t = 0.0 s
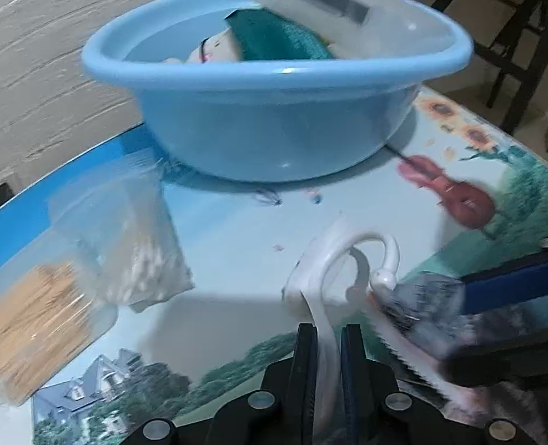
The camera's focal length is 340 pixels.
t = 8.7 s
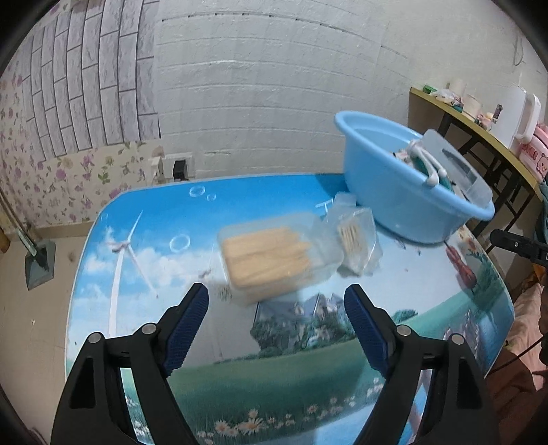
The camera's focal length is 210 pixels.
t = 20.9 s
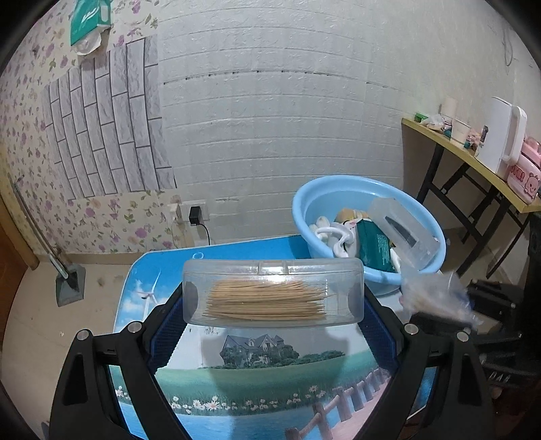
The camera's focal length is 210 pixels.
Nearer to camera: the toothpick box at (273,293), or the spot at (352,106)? the toothpick box at (273,293)
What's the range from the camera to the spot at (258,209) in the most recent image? 0.844 m
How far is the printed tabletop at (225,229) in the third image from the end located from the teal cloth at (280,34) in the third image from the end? 0.109 m
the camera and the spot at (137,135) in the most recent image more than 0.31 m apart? yep
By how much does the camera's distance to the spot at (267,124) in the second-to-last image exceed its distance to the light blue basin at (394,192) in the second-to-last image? 0.438 m
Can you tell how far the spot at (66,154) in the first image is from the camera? 0.622 m
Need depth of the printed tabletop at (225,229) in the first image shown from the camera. 0.190 m
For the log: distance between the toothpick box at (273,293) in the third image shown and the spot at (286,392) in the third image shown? 0.180 m
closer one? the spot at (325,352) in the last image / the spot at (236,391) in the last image the spot at (236,391) in the last image
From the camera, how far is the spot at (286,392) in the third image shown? 0.178 m
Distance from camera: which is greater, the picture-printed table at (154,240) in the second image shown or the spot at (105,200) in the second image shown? the spot at (105,200) in the second image shown
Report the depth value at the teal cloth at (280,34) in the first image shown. 0.156 m
